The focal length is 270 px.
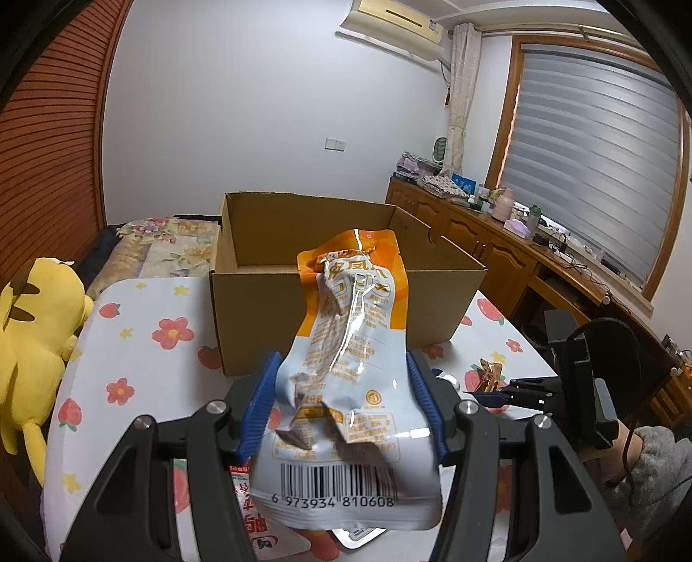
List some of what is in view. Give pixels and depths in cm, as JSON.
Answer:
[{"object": "cardboard box", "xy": [261, 313], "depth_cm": 20.9}, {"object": "orange-and-white snack pouch", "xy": [350, 371], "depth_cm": 9.1}]

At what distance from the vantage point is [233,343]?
0.219m

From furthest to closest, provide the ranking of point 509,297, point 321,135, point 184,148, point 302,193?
point 302,193, point 321,135, point 184,148, point 509,297

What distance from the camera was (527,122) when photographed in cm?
135.5

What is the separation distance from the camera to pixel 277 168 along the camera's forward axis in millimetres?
1886

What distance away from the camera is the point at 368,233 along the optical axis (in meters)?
0.163

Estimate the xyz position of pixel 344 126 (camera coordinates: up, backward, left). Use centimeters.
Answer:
(129.5, -187.5, -0.1)

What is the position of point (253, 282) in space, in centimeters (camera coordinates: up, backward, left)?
(0.4, -18.9, 6.7)

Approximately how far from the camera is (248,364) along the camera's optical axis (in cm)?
24.0

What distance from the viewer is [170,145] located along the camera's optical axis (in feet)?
4.698

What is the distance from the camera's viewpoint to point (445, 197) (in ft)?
5.704

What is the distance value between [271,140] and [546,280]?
80.72 inches

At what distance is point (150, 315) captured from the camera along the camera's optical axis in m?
0.278

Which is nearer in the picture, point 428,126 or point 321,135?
point 321,135

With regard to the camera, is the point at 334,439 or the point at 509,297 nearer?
the point at 334,439

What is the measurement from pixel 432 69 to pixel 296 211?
2491 millimetres

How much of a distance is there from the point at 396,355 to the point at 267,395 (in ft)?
0.175

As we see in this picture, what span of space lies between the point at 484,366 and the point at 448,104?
8.349 ft
